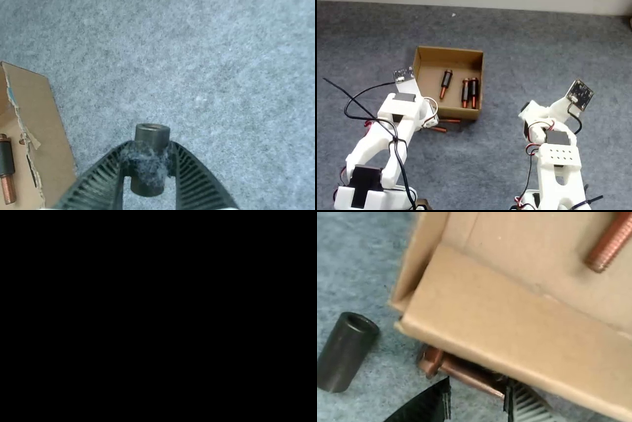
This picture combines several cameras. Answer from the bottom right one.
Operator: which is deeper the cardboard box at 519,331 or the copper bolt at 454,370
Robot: Looking at the cardboard box at 519,331 and the copper bolt at 454,370, the one further back is the copper bolt.
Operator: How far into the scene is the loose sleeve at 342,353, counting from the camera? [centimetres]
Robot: The loose sleeve at 342,353 has a depth from the camera of 10.9 centimetres.
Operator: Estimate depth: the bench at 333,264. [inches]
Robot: The bench at 333,264 is at a depth of 4.4 inches.
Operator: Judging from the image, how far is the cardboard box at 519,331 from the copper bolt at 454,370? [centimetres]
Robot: The distance from the cardboard box at 519,331 to the copper bolt at 454,370 is 4.8 centimetres.
